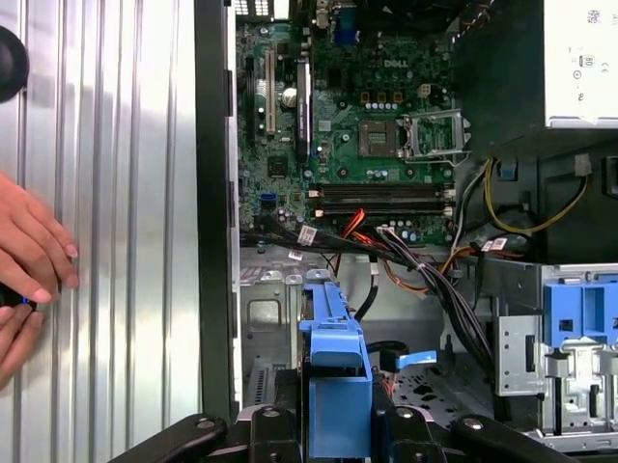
i need the depth for the point at 115,79
Tell me briefly.
Answer: In this image, the depth of the point at 115,79 is roughly 41.7 cm.
i need the depth for the point at 342,69
Tell me briefly.
Answer: In this image, the depth of the point at 342,69 is roughly 41.7 cm.
i need the depth for the point at 79,363
Tell me briefly.
Answer: In this image, the depth of the point at 79,363 is roughly 41.8 cm.
i need the depth for the point at 128,415
Tell me briefly.
Answer: In this image, the depth of the point at 128,415 is roughly 42.3 cm.
